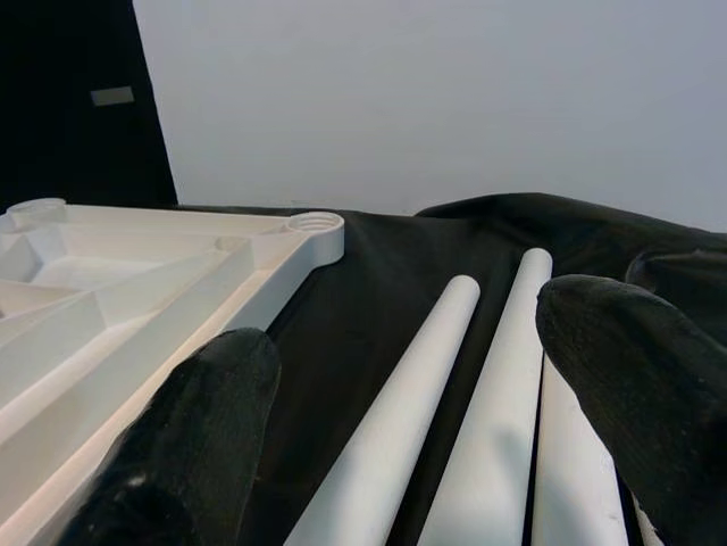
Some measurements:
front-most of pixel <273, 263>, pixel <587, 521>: Pixel <587, 521>
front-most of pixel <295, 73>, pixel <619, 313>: Pixel <619, 313>
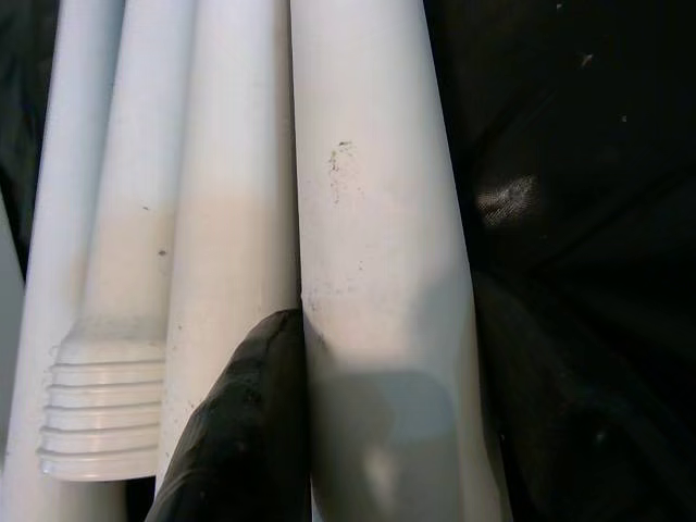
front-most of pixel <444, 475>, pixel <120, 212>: Pixel <444, 475>
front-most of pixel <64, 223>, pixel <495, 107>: Pixel <495, 107>
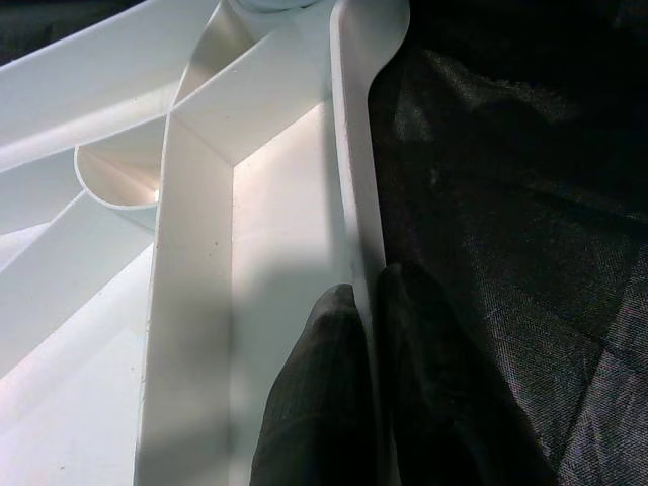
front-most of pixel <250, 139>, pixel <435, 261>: Pixel <435, 261>
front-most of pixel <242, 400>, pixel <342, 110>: Pixel <342, 110>
